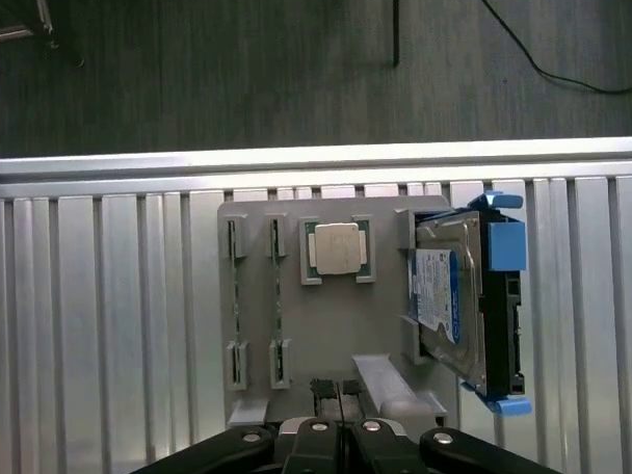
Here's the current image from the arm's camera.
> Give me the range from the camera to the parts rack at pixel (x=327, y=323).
From the look of it, the parts rack at pixel (x=327, y=323) is 36.3cm from the camera.
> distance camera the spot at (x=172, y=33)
The distance between the lens and the spot at (x=172, y=33) is 121.5cm.
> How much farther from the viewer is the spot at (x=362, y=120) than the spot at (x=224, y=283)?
The distance from the camera to the spot at (x=362, y=120) exceeds that to the spot at (x=224, y=283) by 86.6cm.
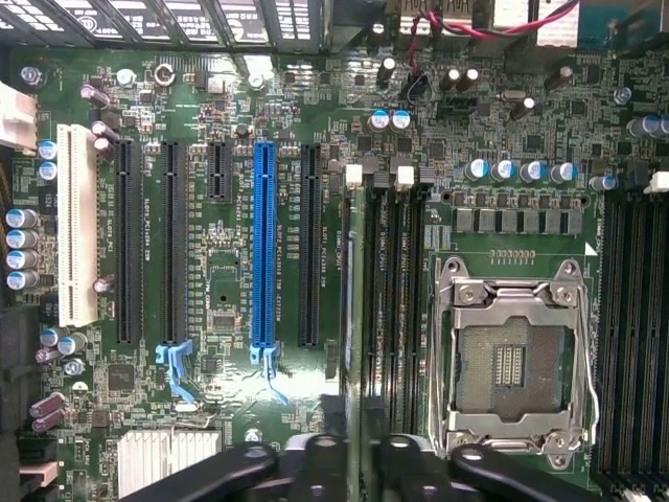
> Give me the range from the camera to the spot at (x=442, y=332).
From the look of it, the spot at (x=442, y=332) is 19.5cm from the camera.
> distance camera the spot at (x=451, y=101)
The distance between the lens and the spot at (x=451, y=101) is 18.5cm.
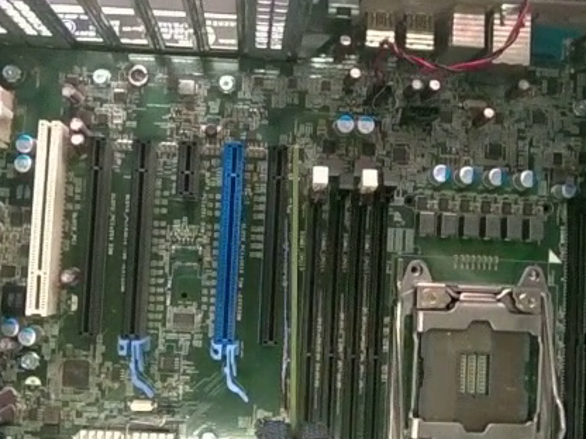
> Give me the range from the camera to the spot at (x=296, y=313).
From the look of it, the spot at (x=296, y=313) is 25.4cm from the camera.
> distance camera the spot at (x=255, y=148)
The distance between the lens and the spot at (x=255, y=148) is 26.0cm.
